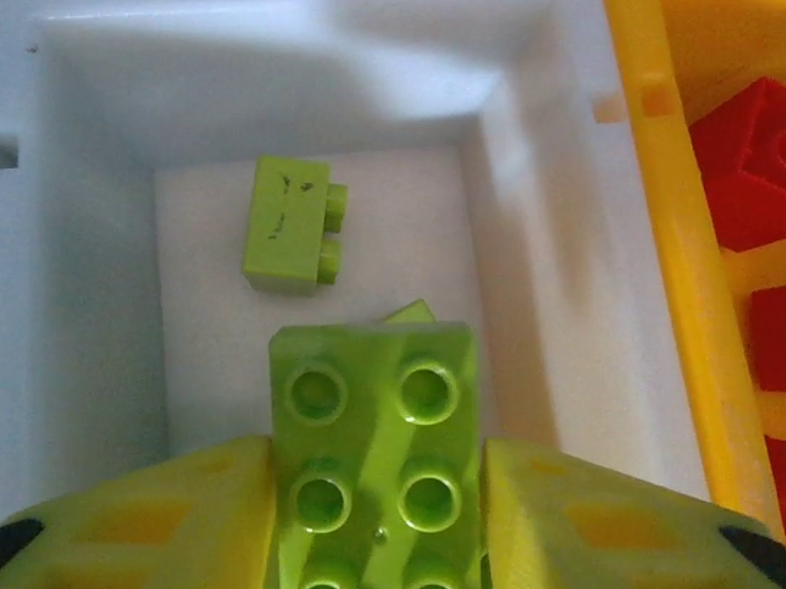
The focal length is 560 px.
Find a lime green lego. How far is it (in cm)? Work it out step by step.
Location: (375, 403)
Edge pixels: (275, 468), (478, 463)
Size in the image = √((478 − 275)² + (468 − 463)²) = 203 px
Physical size ≈ 3.1 cm
Depth = focal length × physical size / size in the image = 560 × 3.1 / 203 = 8.6 cm
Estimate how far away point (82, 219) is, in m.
0.114
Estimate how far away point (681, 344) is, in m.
0.101
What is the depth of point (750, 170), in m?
0.152
